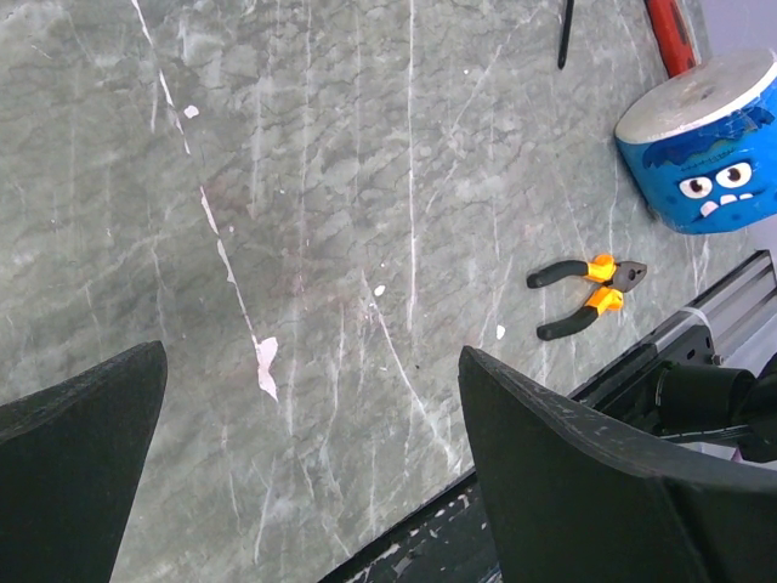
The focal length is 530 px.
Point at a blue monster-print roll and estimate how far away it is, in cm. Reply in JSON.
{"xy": [719, 151], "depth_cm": 38.2}
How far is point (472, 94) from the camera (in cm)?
36.5
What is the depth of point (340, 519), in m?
0.29
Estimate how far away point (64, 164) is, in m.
0.23
